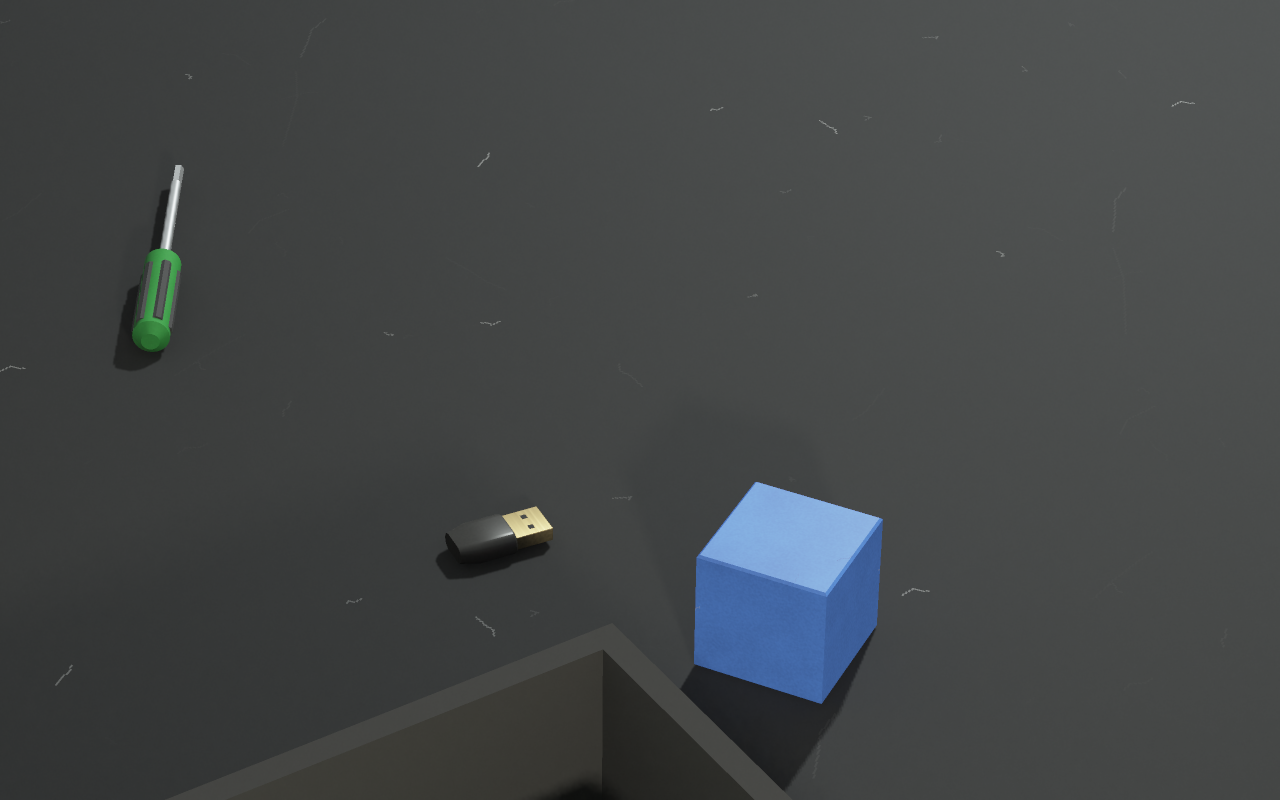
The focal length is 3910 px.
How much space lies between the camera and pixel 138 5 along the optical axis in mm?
1413

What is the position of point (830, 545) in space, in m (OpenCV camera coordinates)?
(0.053, 0.041, 1.090)

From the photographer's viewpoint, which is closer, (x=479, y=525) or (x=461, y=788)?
(x=461, y=788)

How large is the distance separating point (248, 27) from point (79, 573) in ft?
1.05

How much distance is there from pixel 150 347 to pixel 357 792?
29.3 cm

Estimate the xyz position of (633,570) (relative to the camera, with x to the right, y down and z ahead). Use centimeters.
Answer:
(-0.2, 5.0, 114.5)

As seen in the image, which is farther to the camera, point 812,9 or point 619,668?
point 812,9

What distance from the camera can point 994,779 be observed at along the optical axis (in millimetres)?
1070

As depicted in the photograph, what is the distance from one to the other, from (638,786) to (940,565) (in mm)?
177

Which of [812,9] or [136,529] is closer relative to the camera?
[136,529]

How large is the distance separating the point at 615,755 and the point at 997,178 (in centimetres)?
37.7

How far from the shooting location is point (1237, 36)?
140.3 cm

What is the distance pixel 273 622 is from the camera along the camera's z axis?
1123 mm

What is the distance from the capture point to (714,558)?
1.08m

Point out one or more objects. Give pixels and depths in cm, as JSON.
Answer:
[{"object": "cube", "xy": [787, 592], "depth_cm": 107.8}, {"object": "screwdriver", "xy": [159, 282], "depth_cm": 124.4}]

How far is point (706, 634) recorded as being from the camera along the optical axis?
3.610 feet

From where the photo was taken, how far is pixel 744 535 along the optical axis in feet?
3.59

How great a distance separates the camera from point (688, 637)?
3.673ft
